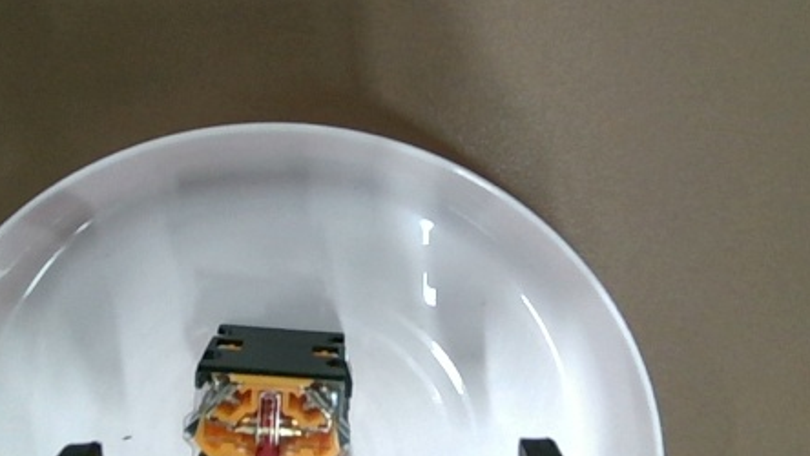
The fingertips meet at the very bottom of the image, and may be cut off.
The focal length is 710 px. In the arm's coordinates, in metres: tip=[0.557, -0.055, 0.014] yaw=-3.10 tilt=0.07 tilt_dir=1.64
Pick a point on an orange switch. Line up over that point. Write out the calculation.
Orange switch: pixel (274, 436)
Where the gripper would land: (311, 453)
Gap right in the picture ≈ -0.007 m
Gap up in the picture ≈ 0.008 m
Picture right, in the arm's axes = (cos(yaw), sin(yaw)) = (cos(-3.10), sin(-3.10)) = (-0.999, -0.042)
Picture up, in the arm's axes = (-sin(yaw), cos(yaw)) = (0.042, -0.999)
Move = gap right × picture right + gap up × picture up = -0.007 × (-0.999, -0.042) + 0.008 × (0.042, -0.999) = (0.007, -0.008) m
Target = tip + move = (0.557, -0.055) + (0.007, -0.008) = (0.564, -0.063) m
Distance to move = √(0.007² + (-0.008)²) = 0.011 m
Lined up already (within 0.02 m)? 0.011 < 0.02, so yes
